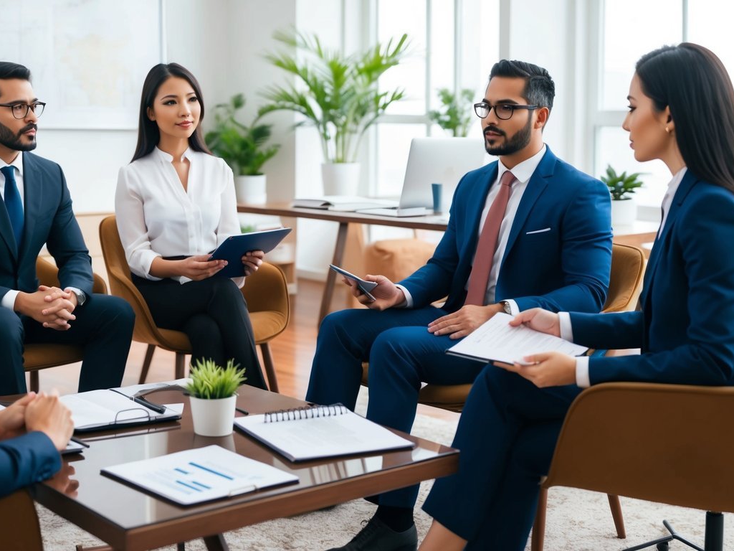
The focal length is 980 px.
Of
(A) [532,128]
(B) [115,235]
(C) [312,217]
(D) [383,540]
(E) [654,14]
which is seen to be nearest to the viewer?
(D) [383,540]

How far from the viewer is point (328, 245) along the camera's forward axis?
7.65 m

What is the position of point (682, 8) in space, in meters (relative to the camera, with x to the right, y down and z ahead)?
(1.96, -1.65, 6.13)

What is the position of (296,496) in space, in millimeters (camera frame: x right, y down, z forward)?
(-112, 351, 1557)

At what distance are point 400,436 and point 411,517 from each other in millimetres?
623

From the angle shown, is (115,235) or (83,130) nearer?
(115,235)

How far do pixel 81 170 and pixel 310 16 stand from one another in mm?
2008

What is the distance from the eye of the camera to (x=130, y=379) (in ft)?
15.2

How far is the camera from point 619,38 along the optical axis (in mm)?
6482

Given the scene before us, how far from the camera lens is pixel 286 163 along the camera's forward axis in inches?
289

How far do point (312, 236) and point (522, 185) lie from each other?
4.81 m

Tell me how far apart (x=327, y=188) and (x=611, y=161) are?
1.96 metres

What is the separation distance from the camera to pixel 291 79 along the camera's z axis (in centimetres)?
723

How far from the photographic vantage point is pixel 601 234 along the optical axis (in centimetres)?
279

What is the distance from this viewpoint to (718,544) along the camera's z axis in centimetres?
214

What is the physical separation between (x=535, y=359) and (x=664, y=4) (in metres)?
4.86

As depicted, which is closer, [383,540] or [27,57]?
[383,540]

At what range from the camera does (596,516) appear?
2.86 metres

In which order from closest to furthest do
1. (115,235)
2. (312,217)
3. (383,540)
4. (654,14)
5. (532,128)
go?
(383,540)
(532,128)
(115,235)
(312,217)
(654,14)

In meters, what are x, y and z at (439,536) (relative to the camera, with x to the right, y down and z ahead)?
(0.16, 0.56, 2.10)

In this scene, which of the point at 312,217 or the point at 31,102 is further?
the point at 312,217

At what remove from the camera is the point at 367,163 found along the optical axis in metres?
7.68

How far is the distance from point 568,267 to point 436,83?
184 inches
